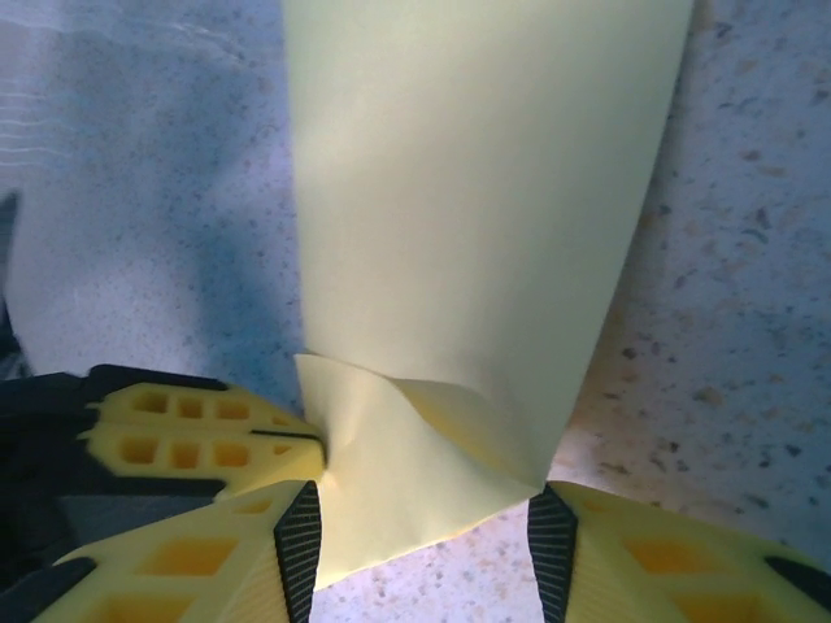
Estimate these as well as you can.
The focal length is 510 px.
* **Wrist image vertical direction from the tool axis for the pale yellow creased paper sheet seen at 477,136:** Up.
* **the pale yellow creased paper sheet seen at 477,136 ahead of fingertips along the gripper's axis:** 4 cm.
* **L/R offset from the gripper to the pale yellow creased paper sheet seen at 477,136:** 1 cm to the right.
